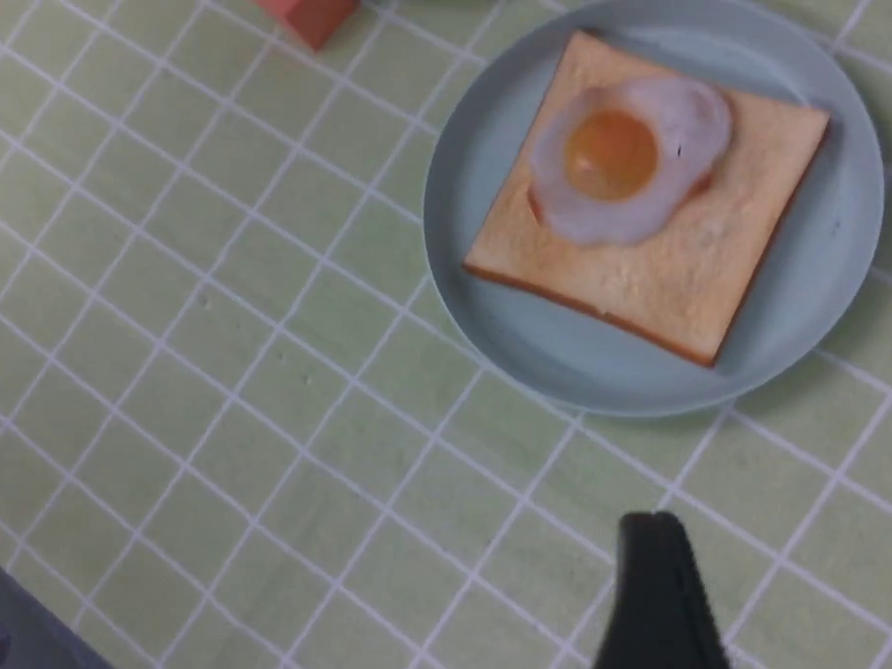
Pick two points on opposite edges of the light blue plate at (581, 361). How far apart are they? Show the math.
Real size ~ 18.7 cm
Edge pixels: (424, 207), (882, 207)
Apparent size = 882 - 424 = 458 px
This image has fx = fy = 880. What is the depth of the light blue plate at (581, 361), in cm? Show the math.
Depth = focal length * real size / apparent size = 880 * 18.7 / 458 = 35.9 cm
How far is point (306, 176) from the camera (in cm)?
42.8
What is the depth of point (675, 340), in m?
0.352
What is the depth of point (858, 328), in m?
0.352
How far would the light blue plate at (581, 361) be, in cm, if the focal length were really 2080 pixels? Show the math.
Depth = focal length * real size / apparent size = 2080 * 18.7 / 458 = 84.9 cm
